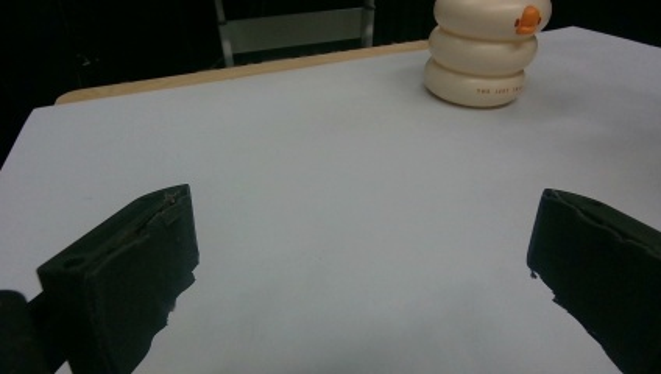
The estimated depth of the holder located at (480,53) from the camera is 0.31 meters.
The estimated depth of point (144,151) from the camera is 0.28 meters.
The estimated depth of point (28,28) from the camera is 1.03 meters.
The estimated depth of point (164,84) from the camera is 0.43 meters.
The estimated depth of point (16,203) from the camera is 0.23 meters.
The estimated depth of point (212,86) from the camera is 0.39 meters.
